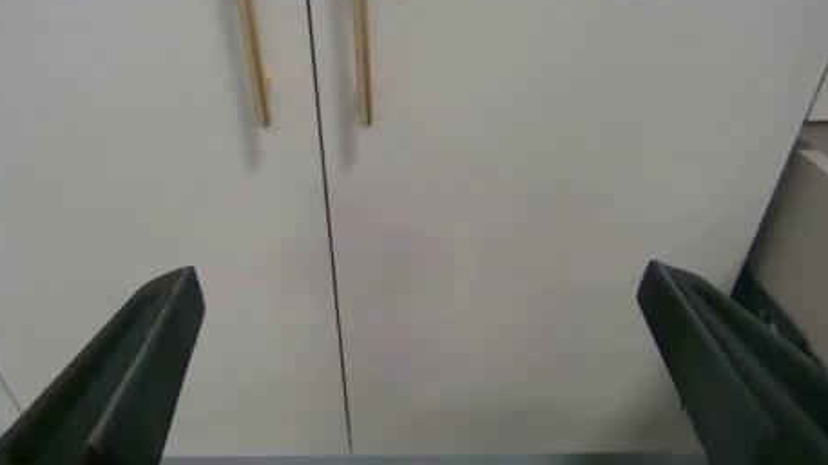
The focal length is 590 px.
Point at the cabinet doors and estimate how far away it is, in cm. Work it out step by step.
Position in the image: (529, 212)
Edges: (332, 215), (761, 215)
Apparent span = 761 − 332 = 429 px
Actual span ≈ 40.2 cm
Distance = focal length × actual span / apparent span = 590 × 40.2 / 429 = 55.3 cm
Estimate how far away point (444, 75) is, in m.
0.465
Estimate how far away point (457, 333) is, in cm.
63.6
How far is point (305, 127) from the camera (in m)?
0.491
